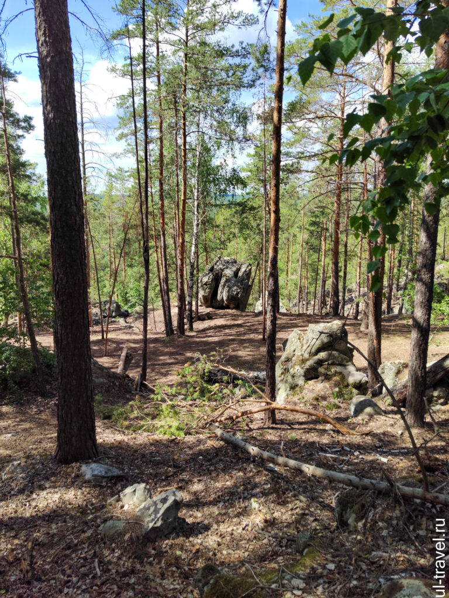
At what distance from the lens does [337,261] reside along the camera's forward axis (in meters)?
16.9

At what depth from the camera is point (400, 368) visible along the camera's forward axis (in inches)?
280

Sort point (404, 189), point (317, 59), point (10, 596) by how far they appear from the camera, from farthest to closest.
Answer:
1. point (10, 596)
2. point (404, 189)
3. point (317, 59)

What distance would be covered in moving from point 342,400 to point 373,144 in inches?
264

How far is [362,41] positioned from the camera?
1.19 m

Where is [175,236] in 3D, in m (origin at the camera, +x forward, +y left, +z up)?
(17.95, 2.56, 3.23)

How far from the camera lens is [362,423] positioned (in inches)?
235

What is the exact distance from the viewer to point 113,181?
24359 millimetres

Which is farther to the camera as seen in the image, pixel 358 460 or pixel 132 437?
pixel 132 437

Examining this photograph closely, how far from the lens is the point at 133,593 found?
2584 millimetres

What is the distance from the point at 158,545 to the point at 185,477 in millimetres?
1229

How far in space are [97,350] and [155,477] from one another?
10863 mm

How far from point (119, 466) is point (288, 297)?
112ft

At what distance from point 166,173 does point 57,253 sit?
13.8 meters

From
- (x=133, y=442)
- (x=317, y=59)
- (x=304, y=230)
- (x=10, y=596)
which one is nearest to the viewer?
(x=317, y=59)

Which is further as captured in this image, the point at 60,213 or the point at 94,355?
the point at 94,355

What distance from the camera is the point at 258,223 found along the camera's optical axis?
75.2 feet

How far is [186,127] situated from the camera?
15094mm

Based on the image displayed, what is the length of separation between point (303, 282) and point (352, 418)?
34.8 metres

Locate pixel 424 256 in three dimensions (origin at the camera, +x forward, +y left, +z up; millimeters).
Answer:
(5105, -2945, 634)

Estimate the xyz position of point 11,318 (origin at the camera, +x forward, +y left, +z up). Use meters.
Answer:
(9.84, 6.06, -0.56)

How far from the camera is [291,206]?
24844 millimetres

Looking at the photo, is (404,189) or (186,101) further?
(186,101)
